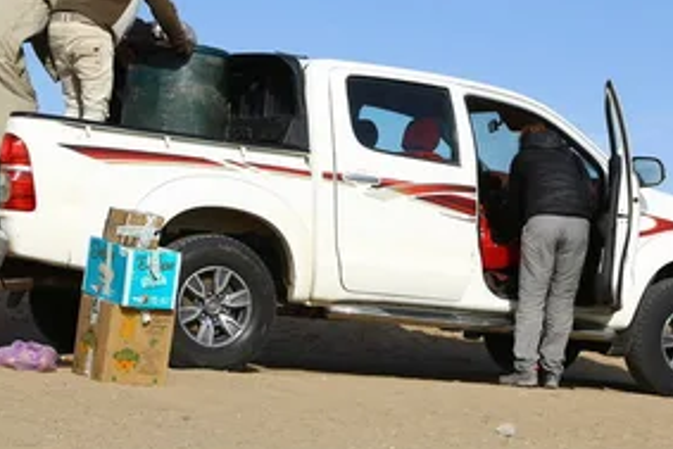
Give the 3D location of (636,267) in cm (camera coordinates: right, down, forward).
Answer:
(202, 29, 1282)

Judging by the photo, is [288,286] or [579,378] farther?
[579,378]

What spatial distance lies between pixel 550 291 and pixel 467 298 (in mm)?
566

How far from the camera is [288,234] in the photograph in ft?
38.6

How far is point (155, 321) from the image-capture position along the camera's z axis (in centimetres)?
1057

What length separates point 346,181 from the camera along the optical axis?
1196 cm

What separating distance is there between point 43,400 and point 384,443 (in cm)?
170

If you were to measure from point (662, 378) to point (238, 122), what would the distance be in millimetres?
3388

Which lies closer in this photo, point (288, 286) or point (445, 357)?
point (288, 286)

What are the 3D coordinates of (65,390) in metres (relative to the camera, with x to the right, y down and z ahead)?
(-1.40, 0.86, 9.97)

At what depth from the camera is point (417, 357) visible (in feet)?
49.5

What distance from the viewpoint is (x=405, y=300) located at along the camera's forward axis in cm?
1226

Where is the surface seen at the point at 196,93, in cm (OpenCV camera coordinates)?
(-90, -84, 1236)

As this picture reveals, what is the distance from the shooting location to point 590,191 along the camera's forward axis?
495 inches

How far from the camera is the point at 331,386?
38.2ft

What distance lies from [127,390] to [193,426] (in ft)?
3.45

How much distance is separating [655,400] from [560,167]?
1.69 meters

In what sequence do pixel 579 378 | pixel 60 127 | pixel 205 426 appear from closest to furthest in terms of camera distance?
pixel 205 426, pixel 60 127, pixel 579 378

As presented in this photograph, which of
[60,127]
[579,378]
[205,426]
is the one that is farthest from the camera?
[579,378]

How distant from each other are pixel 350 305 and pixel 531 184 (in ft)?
4.72

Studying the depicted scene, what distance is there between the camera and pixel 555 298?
12.5 m

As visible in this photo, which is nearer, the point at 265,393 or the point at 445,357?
the point at 265,393

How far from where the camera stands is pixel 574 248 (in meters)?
12.4
